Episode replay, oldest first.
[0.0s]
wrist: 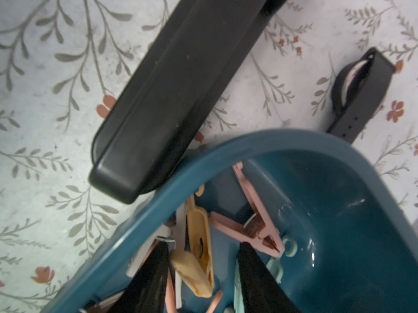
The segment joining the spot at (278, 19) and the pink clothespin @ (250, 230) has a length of 0.127m.
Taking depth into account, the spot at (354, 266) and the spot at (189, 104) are 0.146m apart.
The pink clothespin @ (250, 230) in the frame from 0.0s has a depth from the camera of 0.120m.
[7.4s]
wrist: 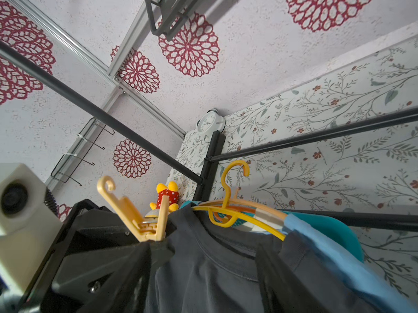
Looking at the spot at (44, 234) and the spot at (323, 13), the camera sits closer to the spot at (44, 234).
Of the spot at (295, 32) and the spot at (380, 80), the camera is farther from the spot at (295, 32).
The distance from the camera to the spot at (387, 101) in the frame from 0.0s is 0.140m.
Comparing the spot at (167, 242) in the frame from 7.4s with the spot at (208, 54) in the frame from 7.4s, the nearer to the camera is the spot at (167, 242) in the frame from 7.4s.
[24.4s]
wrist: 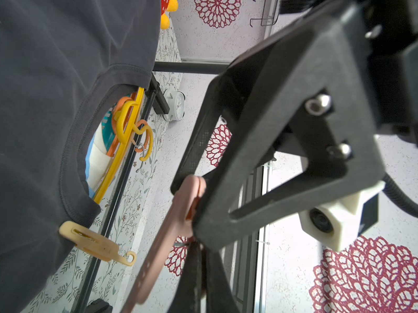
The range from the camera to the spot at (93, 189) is 0.223m.
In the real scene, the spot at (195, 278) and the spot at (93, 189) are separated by 0.213m, point to point.
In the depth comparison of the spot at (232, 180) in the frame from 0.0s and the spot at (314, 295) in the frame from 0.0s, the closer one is the spot at (232, 180) in the frame from 0.0s.
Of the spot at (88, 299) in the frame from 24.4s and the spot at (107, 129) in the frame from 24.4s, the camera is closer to the spot at (107, 129) in the frame from 24.4s.
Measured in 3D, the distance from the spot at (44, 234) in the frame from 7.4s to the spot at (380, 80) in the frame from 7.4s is 0.578m.
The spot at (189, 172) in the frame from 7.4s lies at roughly 0.519m from the camera.
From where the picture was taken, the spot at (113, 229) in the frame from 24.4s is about 0.464m away.
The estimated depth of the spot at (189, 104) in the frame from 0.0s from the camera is 0.068m.
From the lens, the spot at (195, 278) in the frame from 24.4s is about 0.069m away.
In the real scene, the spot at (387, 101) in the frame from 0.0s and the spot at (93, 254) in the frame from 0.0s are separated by 0.236m, point to point.
